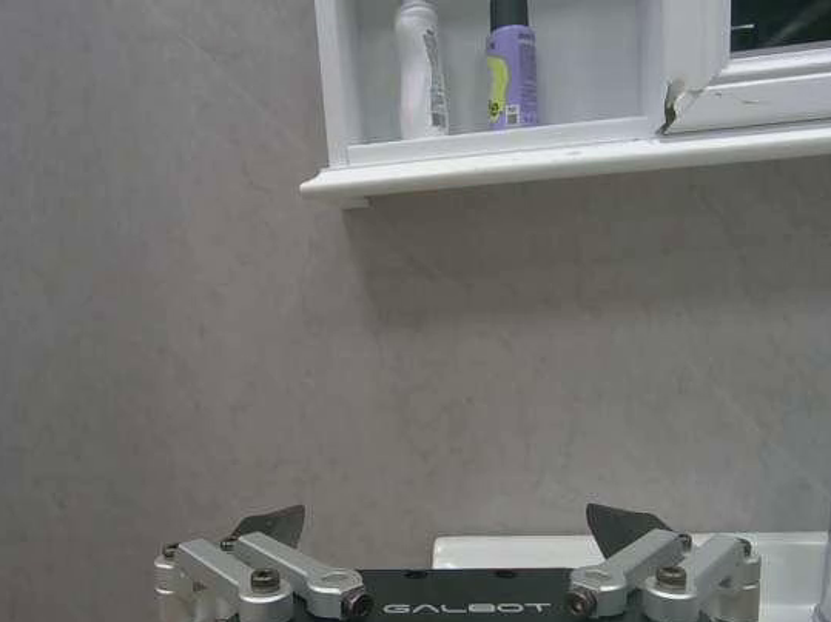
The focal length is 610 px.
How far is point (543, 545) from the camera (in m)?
0.62
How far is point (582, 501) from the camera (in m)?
0.63
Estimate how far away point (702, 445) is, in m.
0.61
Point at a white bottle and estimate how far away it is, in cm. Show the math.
Location: (417, 70)
Edges: (400, 70), (441, 68)
Span in pixels = sqrt((441 - 400)^2 + (70 - 68)^2) = 41 px
Physical span: about 3.6 cm
Distance = focal length * physical span / span in pixels = 610 * 3.6 / 41 = 53.6 cm
